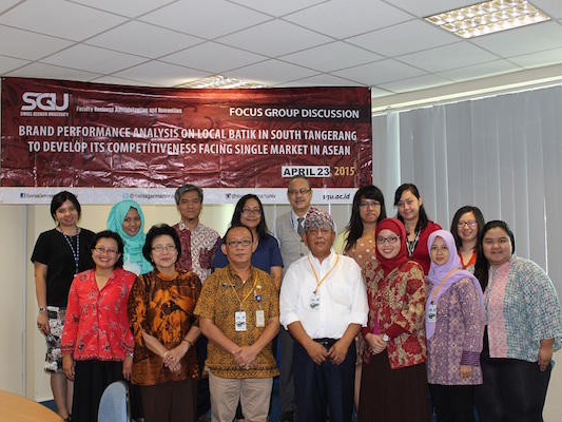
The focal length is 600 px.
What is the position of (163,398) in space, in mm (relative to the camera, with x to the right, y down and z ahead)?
(-670, 1072, 3445)

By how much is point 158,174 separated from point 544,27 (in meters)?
3.37

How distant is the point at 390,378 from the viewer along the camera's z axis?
10.9ft

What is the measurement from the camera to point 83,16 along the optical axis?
3.81 m

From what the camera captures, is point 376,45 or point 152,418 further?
point 376,45

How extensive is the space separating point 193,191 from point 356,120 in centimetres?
203

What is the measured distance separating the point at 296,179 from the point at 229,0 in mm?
1325

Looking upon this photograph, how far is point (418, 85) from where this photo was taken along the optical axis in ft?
19.0

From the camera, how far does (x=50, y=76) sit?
5258 mm

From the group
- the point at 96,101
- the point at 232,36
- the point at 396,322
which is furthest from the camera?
the point at 96,101

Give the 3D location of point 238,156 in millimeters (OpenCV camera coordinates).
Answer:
(-392, -505, 5581)

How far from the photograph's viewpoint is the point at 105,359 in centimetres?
361

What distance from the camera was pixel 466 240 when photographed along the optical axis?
385cm

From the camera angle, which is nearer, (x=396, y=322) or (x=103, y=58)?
(x=396, y=322)

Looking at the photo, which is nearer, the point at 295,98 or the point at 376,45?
the point at 376,45

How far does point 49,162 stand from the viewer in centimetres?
525

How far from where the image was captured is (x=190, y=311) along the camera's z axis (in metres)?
3.54

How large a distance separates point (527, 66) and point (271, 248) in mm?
2886

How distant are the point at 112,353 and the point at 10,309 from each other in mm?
2494

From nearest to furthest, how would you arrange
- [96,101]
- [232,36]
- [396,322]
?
1. [396,322]
2. [232,36]
3. [96,101]

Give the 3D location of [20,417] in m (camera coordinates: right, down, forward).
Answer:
(-1.01, 0.80, 2.35)

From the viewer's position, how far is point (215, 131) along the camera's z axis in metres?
5.57

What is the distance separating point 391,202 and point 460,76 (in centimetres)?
149
